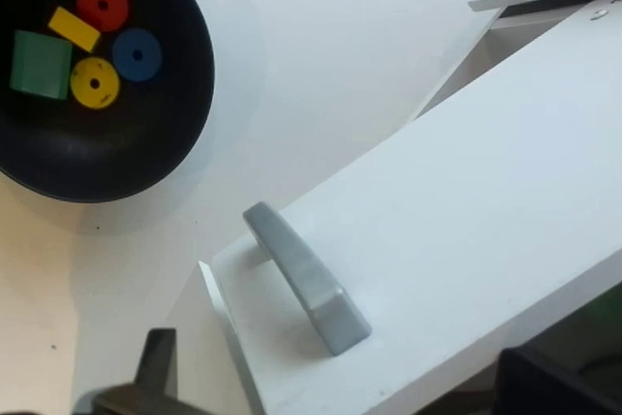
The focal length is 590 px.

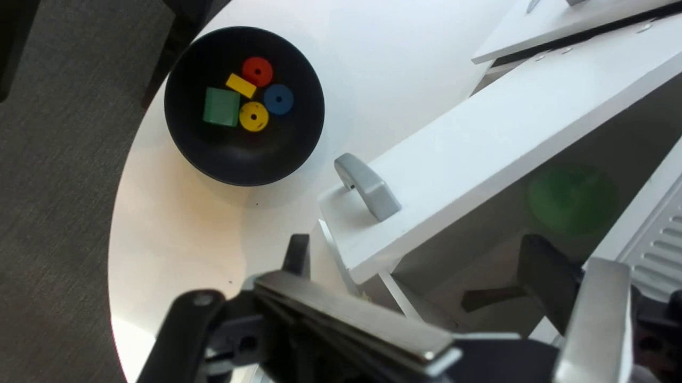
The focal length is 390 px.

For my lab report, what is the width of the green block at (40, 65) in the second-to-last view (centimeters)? 3.8cm
